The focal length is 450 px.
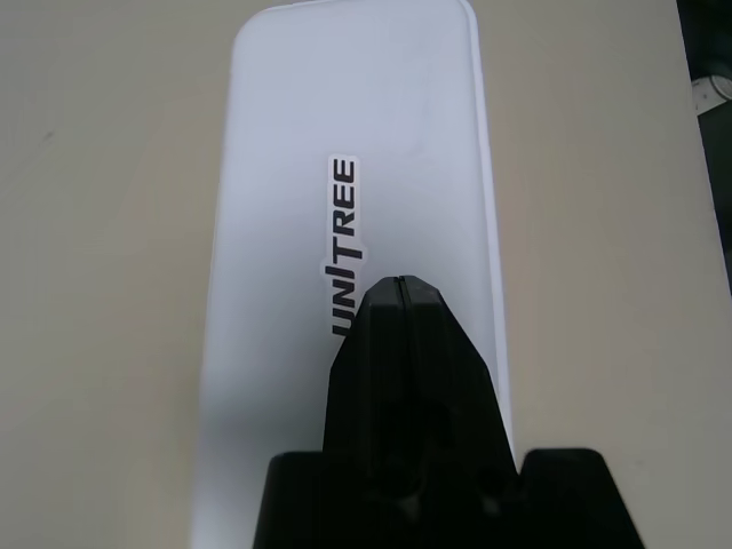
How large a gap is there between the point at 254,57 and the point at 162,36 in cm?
7.6

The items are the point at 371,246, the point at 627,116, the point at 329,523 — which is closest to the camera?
the point at 329,523

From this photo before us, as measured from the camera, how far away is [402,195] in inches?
4.98

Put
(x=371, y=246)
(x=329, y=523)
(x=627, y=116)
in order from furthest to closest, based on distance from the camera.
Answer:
(x=627, y=116) → (x=371, y=246) → (x=329, y=523)

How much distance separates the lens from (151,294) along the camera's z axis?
160 mm

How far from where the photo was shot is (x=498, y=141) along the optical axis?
15.6 centimetres

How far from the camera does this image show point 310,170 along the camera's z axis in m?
0.131

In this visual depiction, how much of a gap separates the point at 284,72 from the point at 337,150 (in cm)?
3.5

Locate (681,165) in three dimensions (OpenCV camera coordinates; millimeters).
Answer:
(102, -35, 144)

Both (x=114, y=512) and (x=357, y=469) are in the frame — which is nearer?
(x=357, y=469)

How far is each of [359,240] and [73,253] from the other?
0.118 m

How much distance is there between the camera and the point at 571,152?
0.496 ft

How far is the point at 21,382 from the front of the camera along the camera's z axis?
0.517 feet

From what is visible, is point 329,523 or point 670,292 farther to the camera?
point 670,292

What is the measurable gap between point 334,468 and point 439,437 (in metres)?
0.016

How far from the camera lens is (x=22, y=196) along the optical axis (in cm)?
18.1

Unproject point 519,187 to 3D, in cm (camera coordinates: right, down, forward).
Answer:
(5.2, -2.9, 15.1)

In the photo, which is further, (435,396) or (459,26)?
(459,26)

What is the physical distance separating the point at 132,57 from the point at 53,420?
0.149 meters

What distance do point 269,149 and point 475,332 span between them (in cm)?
8.1

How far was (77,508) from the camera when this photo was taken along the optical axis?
14.4 centimetres

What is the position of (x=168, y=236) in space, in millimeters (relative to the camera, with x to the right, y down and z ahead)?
(-73, -14, 165)

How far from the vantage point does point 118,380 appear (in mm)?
153
